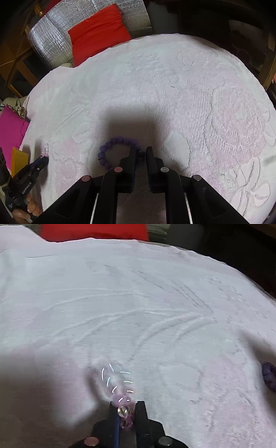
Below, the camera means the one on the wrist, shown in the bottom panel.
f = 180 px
Please identify which of the spot at pixel <147, 282> and the pale pink towel at <65, 305> is nearest the camera.
Answer:
pale pink towel at <65, 305>
Please identify which of the spot at pixel <44, 388> and the spot at pixel <117, 333> is nearest the camera.
Answer:
spot at pixel <44, 388>
Please identify which of the spot at pixel <259, 393> and the spot at pixel <166, 394> is nearest the camera.
Answer:
spot at pixel <166, 394>
Please identify which of the spot at pixel <152, 386> and the spot at pixel <158, 343> is nearest the camera.
Answer:
spot at pixel <152, 386>
